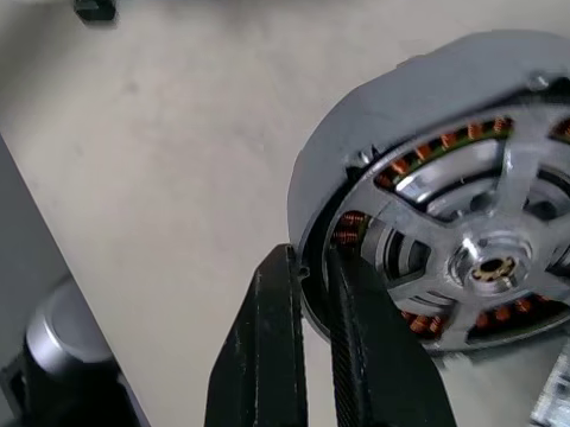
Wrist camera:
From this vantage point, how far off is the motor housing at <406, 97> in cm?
Around 8.2 centimetres.
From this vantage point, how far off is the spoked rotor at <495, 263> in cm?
Around 9.7 centimetres.
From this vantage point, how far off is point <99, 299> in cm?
Around 23.1 centimetres.
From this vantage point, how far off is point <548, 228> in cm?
Around 9.3 centimetres.
